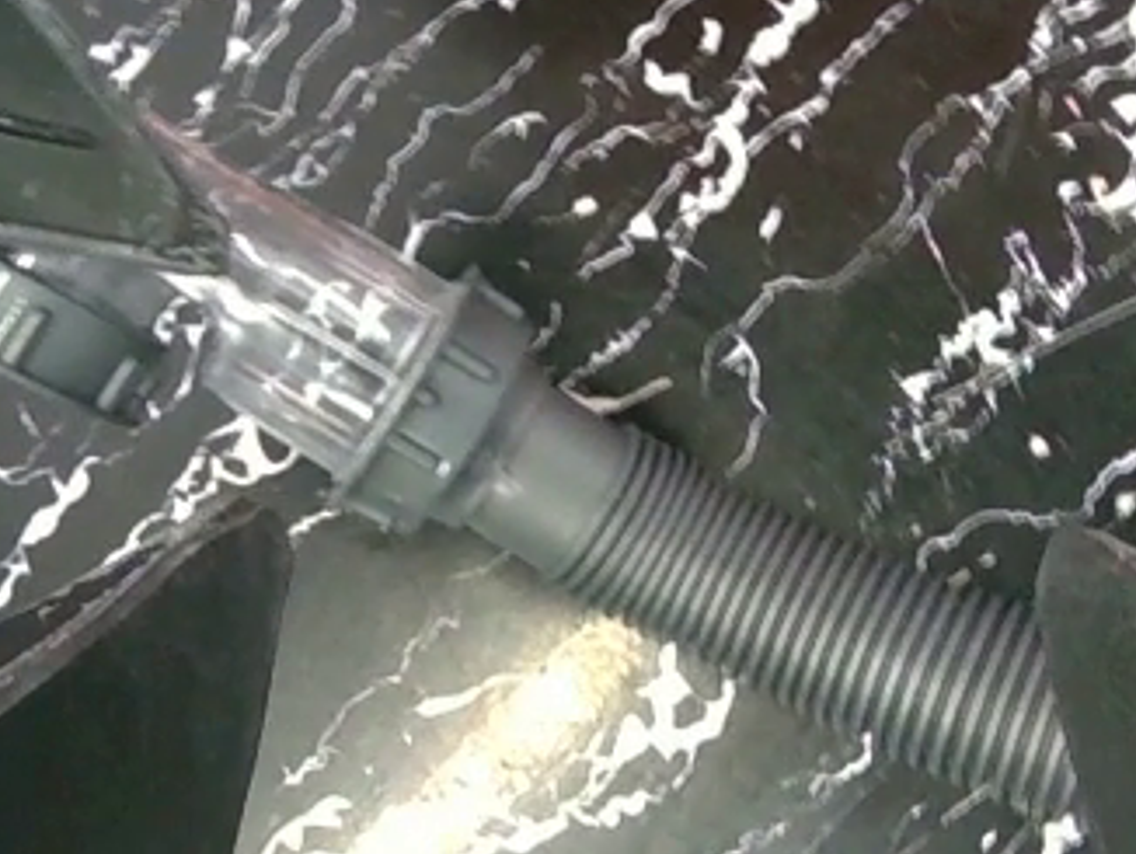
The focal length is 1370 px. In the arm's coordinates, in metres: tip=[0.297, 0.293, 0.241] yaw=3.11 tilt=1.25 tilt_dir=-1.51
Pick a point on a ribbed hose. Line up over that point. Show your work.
Ribbed hose: at (869, 646)
Where the gripper would land: (868, 739)
Offset right in the picture ≈ 0.003 m
Offset up in the picture ≈ 0.021 m
Picture right, in the arm's axes = (cos(yaw), sin(yaw)) = (cos(3.11), sin(3.11)) = (-1.000, 0.032)
Picture up, in the arm's axes = (-sin(yaw), cos(yaw)) = (-0.032, -1.000)
Move = offset right · picture right + offset up · picture up = 0.003 · (-1.000, 0.032) + 0.021 · (-0.032, -1.000) = (-0.004, -0.021) m
Goal = tip + move = (0.297, 0.293) + (-0.004, -0.021) = (0.293, 0.272) m
Distance to move = √((-0.004)² + (-0.021)²) = 0.021 m
Lined up to begin with (within 0.02 m)? 0.021 ≥ 0.02, so no
